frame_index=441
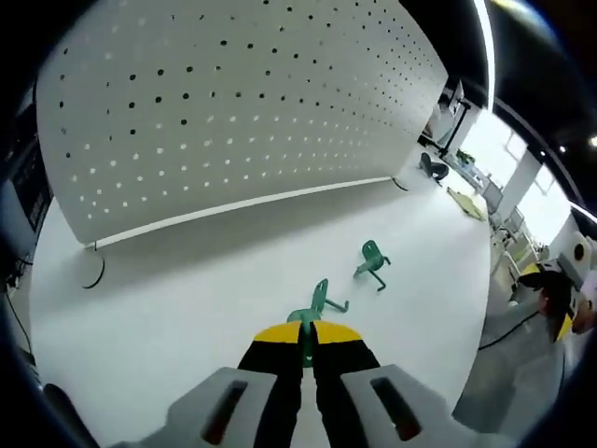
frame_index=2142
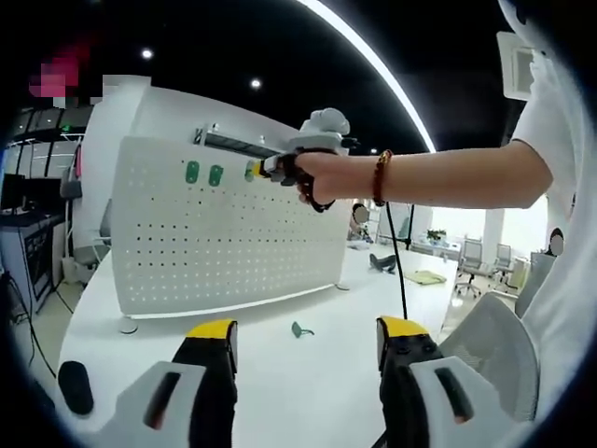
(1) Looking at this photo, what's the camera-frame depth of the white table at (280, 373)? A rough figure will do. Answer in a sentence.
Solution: I'd estimate 26 centimetres.
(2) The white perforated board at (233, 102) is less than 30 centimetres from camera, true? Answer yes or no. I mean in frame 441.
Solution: Yes.
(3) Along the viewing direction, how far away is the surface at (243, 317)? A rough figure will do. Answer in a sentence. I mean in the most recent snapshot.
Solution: It's about 42 centimetres away.
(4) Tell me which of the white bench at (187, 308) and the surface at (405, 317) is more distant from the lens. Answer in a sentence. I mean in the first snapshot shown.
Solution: The surface at (405, 317) is further away.
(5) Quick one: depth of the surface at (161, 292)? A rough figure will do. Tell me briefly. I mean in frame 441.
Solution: Approximately 15 centimetres.
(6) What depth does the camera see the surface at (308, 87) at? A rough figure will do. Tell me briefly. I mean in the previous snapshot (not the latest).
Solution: 18 centimetres.
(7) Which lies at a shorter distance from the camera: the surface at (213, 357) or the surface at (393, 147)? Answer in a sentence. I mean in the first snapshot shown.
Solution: Pretty sure it's the surface at (213, 357).
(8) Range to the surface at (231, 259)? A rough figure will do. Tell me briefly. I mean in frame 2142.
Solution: About 43 centimetres from the camera.
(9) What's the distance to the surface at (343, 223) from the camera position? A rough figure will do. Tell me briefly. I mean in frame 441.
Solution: Close to 31 centimetres.
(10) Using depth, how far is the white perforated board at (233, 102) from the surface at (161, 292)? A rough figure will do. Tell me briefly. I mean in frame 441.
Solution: Close to 20 centimetres.
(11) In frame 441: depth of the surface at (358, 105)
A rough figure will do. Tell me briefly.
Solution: Roughly 25 centimetres.
